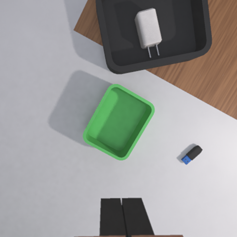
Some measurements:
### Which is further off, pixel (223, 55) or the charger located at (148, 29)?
Pixel (223, 55).

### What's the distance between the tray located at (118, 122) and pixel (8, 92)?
185 mm.

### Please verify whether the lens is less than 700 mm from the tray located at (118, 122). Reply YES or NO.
YES.

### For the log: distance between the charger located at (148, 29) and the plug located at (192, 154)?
210 mm.

